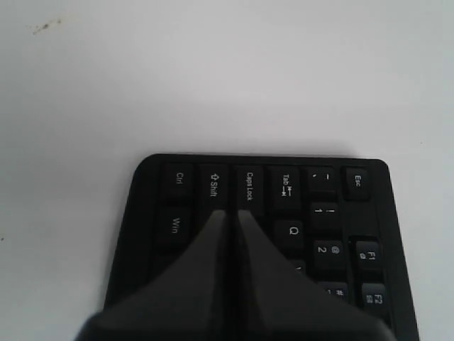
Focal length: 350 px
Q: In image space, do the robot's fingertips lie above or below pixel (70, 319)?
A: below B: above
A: B
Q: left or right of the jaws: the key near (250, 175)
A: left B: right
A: B
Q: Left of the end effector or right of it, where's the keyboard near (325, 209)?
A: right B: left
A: A
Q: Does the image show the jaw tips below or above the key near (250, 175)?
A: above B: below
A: B
